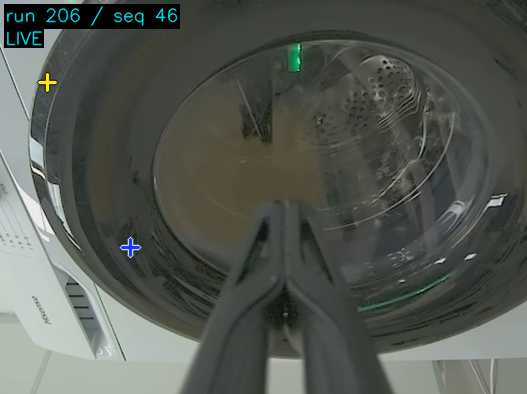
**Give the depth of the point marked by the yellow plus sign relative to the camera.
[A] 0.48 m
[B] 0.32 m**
[B] 0.32 m

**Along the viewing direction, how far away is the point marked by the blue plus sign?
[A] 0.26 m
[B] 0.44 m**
[B] 0.44 m

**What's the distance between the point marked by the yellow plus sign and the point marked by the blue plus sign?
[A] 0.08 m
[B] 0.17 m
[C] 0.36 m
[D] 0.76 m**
[B] 0.17 m

